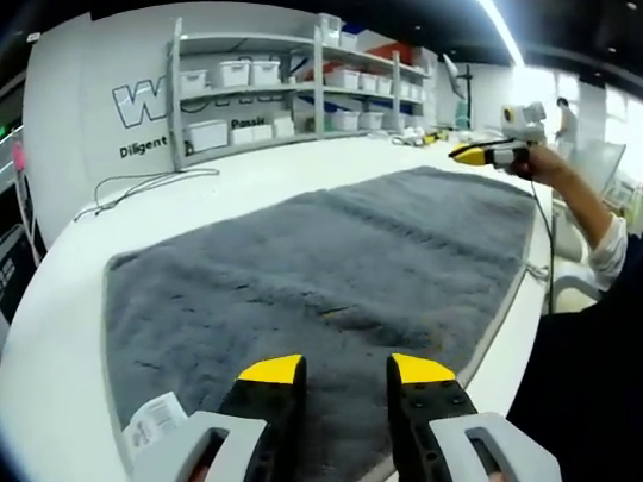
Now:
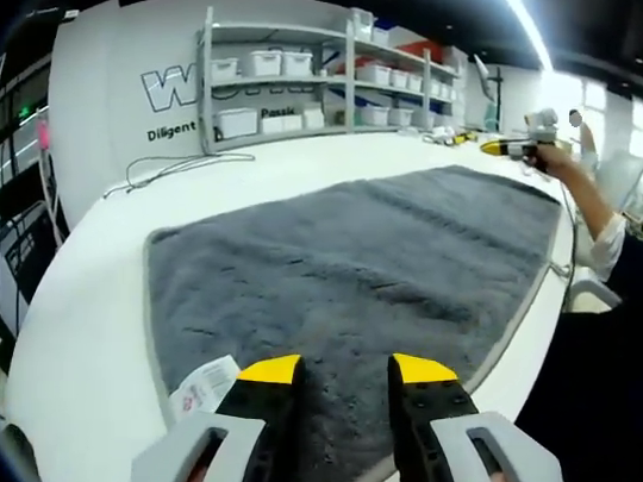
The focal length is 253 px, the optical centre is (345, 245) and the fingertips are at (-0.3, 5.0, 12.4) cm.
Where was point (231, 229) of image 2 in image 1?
[186, 251]
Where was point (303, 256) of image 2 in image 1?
[249, 280]
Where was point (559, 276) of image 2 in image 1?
[537, 279]
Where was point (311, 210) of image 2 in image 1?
[267, 226]
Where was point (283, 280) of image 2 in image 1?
[231, 306]
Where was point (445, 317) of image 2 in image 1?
[402, 344]
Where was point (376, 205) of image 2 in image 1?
[335, 216]
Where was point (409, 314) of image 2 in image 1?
[359, 343]
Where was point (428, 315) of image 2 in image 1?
[380, 343]
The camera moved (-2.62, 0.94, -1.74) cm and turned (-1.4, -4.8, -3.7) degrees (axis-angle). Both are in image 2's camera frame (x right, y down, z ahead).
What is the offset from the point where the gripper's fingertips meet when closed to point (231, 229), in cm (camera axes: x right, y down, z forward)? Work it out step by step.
Same point in image 1: (186, 251)
Lens distortion: too large to triangulate
Depth by eye ≈ 27.9 cm
Right of the camera ≈ -13.6 cm
Down from the camera ≈ -2.0 cm
Offset = (right, down, depth) − fingertips = (-13.6, -2.0, 27.9) − (-0.3, 5.0, 12.4) = (-13.3, -7.0, 15.5) cm
Between the fingers? no
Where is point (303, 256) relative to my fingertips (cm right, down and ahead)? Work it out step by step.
Same point in image 1: (249, 280)
Lens distortion: too large to triangulate
Depth by eye ≈ 22.9 cm
Right of the camera = (x − centre x) × depth ÷ focal length = (303 − 345) × 22.9 ÷ 253 = -3.8 cm
Down from the camera = (y − centre y) × depth ÷ focal length = (256 − 245) × 22.9 ÷ 253 = 1.0 cm
Offset = (right, down, depth) − fingertips = (-3.8, 1.0, 22.9) − (-0.3, 5.0, 12.4) = (-3.5, -4.0, 10.5) cm
Between the fingers? no
